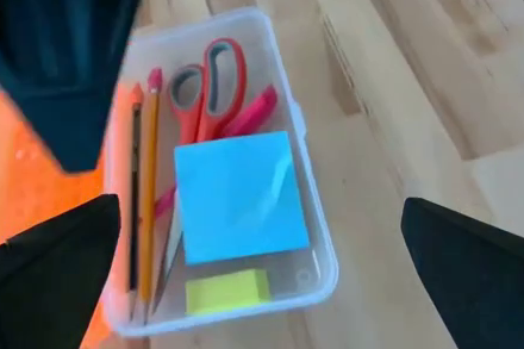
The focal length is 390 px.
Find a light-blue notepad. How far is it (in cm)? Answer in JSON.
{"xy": [238, 193], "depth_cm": 24.6}
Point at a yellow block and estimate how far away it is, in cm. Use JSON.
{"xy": [226, 290], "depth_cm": 23.2}
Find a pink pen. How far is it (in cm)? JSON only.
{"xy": [259, 110], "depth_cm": 27.7}
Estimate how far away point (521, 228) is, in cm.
21.6
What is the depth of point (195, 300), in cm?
23.4
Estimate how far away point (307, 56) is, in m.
0.311
